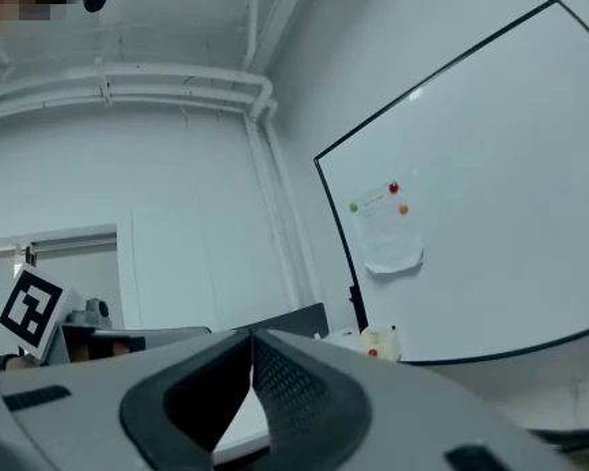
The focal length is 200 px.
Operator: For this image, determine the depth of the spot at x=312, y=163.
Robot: 66.8 inches
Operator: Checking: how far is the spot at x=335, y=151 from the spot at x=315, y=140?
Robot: 36.7 inches
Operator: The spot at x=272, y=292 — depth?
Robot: 55.4 inches
